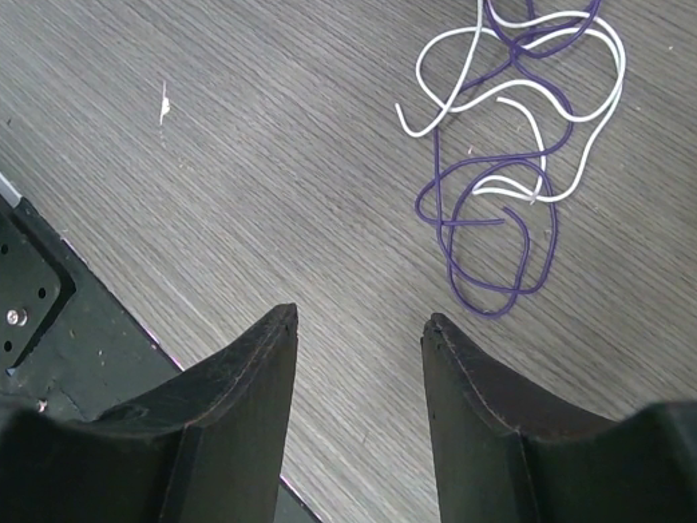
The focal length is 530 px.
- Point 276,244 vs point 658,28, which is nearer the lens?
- Point 658,28.
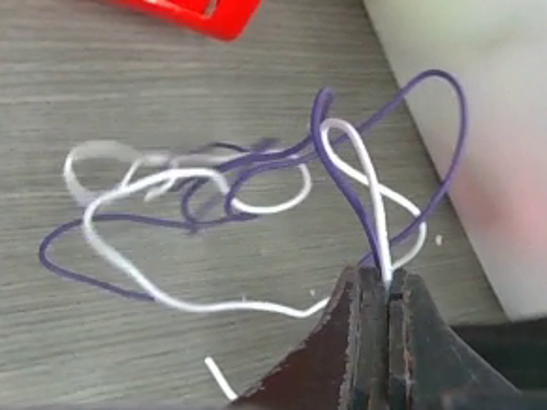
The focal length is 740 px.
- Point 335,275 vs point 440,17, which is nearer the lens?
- Point 440,17.
